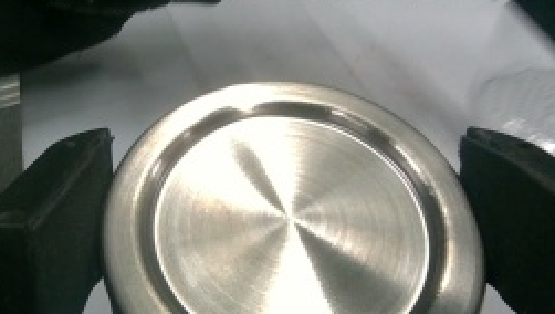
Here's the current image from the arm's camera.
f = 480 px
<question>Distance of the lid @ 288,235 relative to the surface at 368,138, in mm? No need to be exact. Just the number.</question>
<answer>26</answer>
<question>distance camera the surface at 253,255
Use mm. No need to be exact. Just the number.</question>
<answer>78</answer>
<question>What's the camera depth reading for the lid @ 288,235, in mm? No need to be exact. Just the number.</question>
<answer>80</answer>
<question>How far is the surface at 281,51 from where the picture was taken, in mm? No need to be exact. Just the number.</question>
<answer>312</answer>
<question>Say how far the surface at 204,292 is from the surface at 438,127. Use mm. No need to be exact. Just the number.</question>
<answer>226</answer>
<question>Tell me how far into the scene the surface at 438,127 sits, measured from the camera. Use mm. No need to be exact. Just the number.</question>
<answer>273</answer>
